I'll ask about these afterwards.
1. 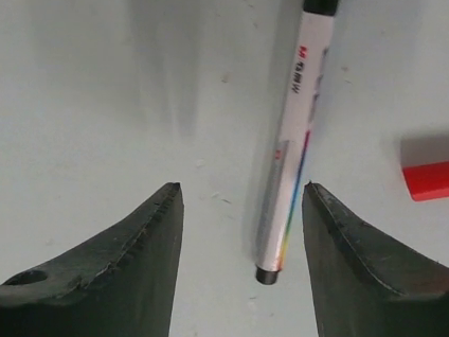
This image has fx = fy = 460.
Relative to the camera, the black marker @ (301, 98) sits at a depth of 14.8 centimeters.
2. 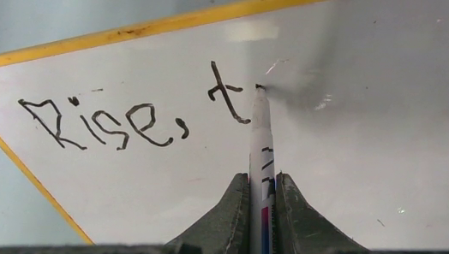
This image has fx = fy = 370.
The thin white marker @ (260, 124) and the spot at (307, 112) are 3.2 centimeters apart.
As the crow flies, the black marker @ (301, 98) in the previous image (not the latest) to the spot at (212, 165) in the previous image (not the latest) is 4.2 centimeters.
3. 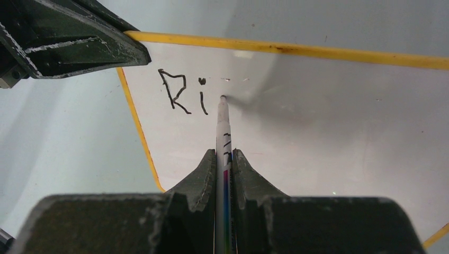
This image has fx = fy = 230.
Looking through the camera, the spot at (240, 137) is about 20.2 centimeters away.
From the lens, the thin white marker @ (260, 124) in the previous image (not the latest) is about 15.9 centimeters away.
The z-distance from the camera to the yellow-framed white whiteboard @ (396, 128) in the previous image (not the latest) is 16.8 centimeters.
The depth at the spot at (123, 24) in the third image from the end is 15.2 centimeters.
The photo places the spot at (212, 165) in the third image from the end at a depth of 16.8 centimeters.
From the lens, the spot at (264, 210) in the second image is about 11.6 centimeters away.
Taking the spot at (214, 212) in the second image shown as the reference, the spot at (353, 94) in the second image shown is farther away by 6.4 centimeters.
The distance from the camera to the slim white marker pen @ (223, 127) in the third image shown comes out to 15.2 centimeters.
